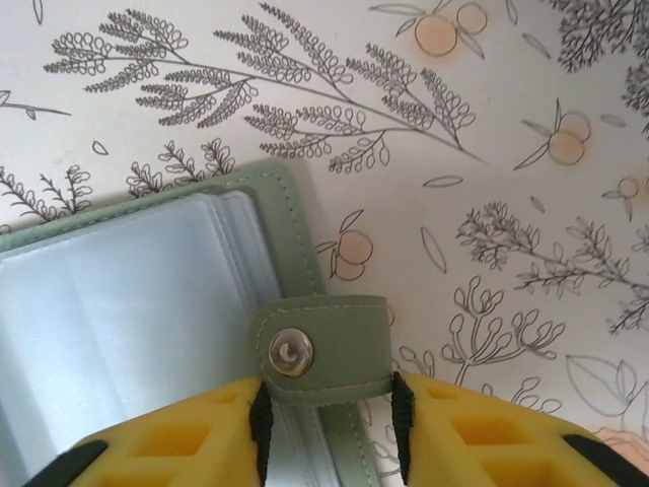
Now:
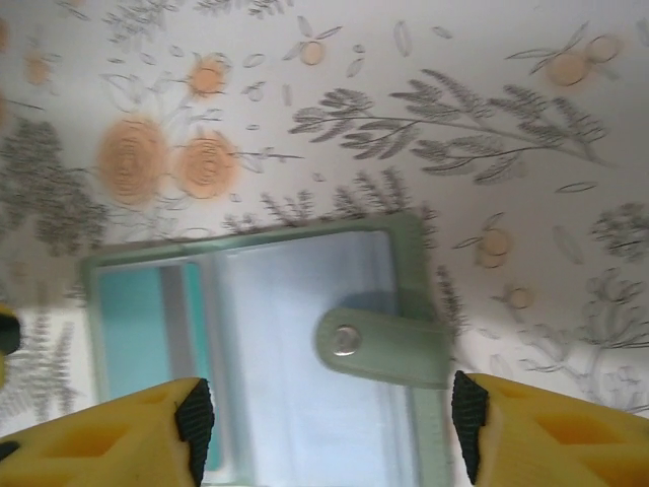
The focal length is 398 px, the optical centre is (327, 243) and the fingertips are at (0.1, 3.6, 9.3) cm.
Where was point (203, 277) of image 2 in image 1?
out of view
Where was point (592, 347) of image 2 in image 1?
[457, 366]
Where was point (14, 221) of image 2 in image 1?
out of view
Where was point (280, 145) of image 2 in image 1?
[27, 89]
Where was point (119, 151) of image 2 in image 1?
out of view
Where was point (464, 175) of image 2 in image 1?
[316, 158]
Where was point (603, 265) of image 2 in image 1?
[468, 273]
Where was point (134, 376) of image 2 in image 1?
out of view
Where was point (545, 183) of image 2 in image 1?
[410, 174]
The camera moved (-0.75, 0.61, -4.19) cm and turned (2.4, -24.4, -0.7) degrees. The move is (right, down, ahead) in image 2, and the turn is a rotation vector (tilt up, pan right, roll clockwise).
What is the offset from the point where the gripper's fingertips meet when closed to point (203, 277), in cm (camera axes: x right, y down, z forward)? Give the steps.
In image 1: out of view, so can't triangulate
Estimated depth ≈ 16.8 cm
Right of the camera = (x − centre x) × depth / focal length = (203 − 327) × 16.8 / 398 = -5.2 cm
Down from the camera = (y − centre y) × depth / focal length = (277 − 243) × 16.8 / 398 = 1.4 cm
Offset = (right, down, depth) − fingertips = (-5.2, 1.4, 16.8) − (0.1, 3.6, 9.3) = (-5.3, -2.2, 7.5) cm
If I closed now, would that point be between the fingertips? no
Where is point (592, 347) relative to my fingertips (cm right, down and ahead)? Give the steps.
In image 1: (457, 366)
Lens distortion: small
With the camera's turn undone = (457, 366) rotated by (-2.4, 24.4, 0.7) degrees = (694, 427)
Disparity in x = 694 − 592 = 102 px
Pixels from centre = 694 − 327 = 367 px
Depth = (focal length × move right − pixels from centre × move ahead) / disparity = (398 × (-0.75) − 367 × (-4.19)) / 102 = (-298.5 − (-1537.73)) / 102 = 1239.23 / 102 = 12.1 cm
Right of the camera ≈ 8.2 cm
Down from the camera ≈ 3.2 cm
Offset = (right, down, depth) − fingertips = (8.2, 3.2, 12.1) − (0.1, 3.6, 9.3) = (8.1, -0.4, 2.8) cm
If I closed now, would that point be between the fingertips? no
